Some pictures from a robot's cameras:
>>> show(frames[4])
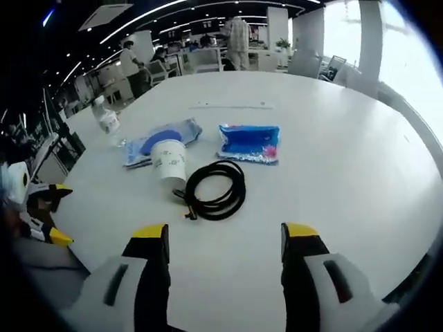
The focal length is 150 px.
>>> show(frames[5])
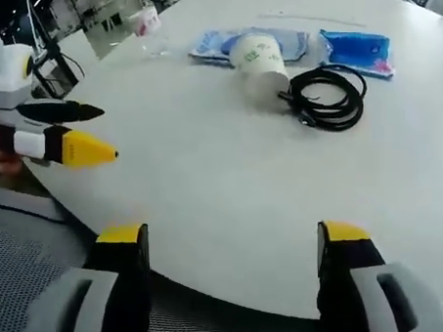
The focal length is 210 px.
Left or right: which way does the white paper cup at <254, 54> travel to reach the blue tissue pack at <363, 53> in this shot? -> right
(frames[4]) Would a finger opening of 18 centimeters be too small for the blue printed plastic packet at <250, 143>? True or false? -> false
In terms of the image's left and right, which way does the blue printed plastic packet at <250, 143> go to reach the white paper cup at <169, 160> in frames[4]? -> left
